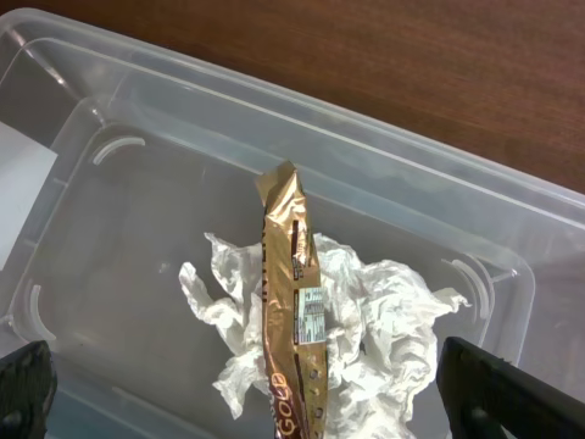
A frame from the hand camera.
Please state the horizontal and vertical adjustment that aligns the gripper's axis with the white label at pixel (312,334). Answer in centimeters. 3.5 cm to the right, 7.7 cm down
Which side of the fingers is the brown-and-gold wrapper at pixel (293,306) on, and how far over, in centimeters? 2.4 cm to the right
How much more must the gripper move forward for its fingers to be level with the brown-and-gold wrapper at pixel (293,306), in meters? Approximately 0.098 m
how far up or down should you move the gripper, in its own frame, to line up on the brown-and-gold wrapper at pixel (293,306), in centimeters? 6.1 cm down
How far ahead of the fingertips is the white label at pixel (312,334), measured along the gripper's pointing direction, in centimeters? Approximately 9.4 cm
